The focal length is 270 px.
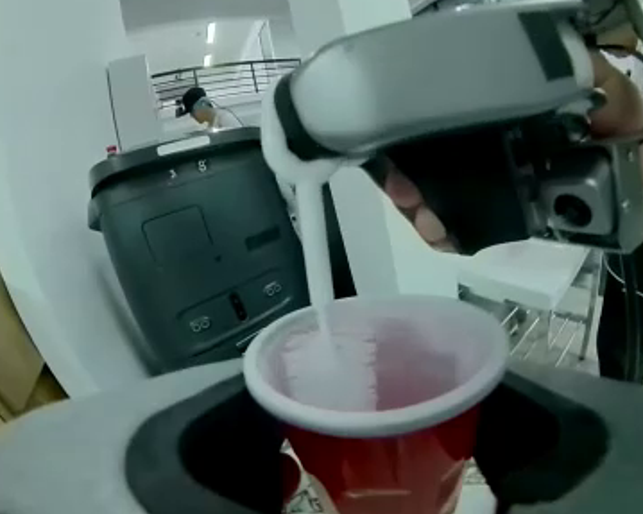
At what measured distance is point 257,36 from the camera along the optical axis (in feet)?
13.650

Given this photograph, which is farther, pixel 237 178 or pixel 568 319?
pixel 568 319

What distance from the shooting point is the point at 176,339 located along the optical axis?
2.432 feet

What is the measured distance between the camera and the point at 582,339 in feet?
2.985

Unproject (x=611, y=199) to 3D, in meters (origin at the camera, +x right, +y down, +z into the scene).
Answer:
(0.108, -0.019, 0.064)

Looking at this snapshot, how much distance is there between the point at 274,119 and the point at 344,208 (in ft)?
2.171

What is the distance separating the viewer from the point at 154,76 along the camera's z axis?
387.7 cm

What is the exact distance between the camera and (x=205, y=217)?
0.722 m

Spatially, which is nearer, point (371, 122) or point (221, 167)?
point (371, 122)

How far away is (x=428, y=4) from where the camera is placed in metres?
3.916

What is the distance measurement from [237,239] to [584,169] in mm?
786

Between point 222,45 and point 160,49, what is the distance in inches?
44.42

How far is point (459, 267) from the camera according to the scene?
2.411ft

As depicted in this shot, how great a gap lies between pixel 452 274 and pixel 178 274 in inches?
29.66

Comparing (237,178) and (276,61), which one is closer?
(237,178)

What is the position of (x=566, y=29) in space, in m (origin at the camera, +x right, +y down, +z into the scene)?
(0.069, -0.067, 0.042)

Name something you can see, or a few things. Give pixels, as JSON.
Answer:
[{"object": "thin white brush handle", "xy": [317, 251]}, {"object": "cup", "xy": [382, 473]}]

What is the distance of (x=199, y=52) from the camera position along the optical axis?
4.040m
